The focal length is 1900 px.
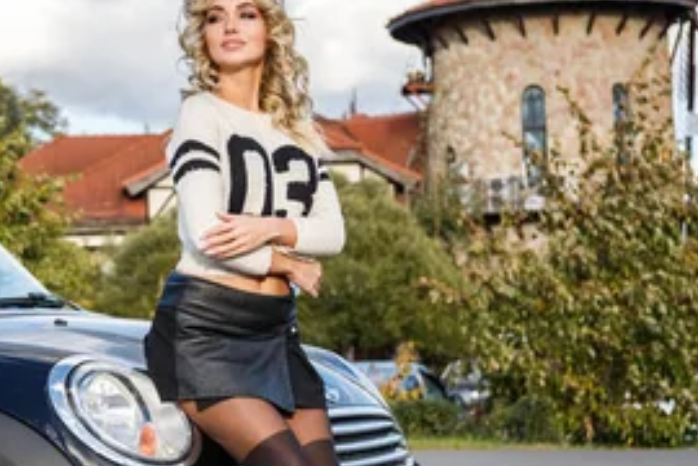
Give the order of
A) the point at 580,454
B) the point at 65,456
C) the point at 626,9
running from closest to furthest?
the point at 65,456, the point at 580,454, the point at 626,9

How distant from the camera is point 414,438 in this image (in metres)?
21.4

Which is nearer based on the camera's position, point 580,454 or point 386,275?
point 580,454

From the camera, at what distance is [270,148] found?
200 inches

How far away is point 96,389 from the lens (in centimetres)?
479

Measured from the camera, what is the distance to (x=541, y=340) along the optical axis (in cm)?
2212

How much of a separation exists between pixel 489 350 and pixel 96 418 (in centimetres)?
1780

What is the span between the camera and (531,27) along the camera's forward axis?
62.0 m

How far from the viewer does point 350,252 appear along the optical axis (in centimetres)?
4650

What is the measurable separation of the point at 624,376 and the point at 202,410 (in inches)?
680

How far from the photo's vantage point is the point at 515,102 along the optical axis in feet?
203

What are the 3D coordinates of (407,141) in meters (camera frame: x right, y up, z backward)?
(2.35, 3.73, -77.72)

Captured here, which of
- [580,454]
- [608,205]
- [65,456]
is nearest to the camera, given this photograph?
[65,456]

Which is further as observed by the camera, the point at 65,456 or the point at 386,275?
the point at 386,275

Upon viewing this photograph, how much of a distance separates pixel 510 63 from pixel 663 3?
5.48 metres

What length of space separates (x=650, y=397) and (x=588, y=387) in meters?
0.69

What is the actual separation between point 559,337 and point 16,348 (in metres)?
17.4

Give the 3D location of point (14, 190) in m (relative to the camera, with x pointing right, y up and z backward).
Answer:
(-5.58, 0.71, -31.52)

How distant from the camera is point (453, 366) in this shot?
23955 millimetres

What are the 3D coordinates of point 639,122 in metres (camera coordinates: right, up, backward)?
(3.46, 1.31, -23.01)

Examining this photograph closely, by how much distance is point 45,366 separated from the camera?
189 inches

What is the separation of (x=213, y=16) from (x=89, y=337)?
94 cm

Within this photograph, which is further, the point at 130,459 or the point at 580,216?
the point at 580,216
